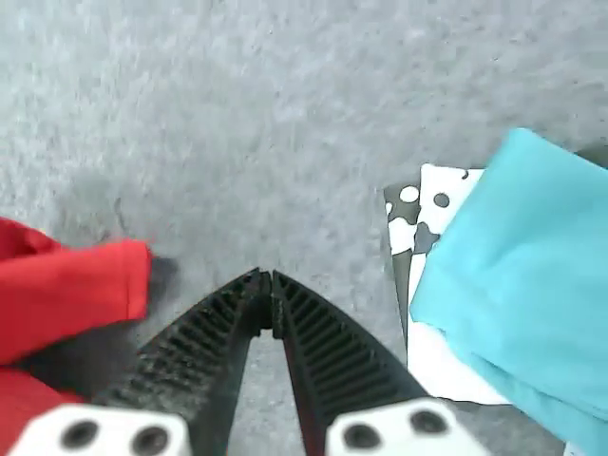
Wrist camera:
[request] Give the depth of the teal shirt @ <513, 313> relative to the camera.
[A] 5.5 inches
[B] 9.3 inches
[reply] B
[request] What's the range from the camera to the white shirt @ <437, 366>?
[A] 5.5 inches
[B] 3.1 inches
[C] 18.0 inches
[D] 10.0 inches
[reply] D
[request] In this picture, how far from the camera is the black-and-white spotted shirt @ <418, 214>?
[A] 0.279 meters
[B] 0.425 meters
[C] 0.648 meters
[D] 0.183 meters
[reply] A
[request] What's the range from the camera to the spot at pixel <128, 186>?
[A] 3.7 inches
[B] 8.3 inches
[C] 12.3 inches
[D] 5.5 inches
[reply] C
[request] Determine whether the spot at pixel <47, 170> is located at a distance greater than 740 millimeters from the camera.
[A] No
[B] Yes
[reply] A
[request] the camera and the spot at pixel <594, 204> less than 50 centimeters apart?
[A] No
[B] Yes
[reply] B
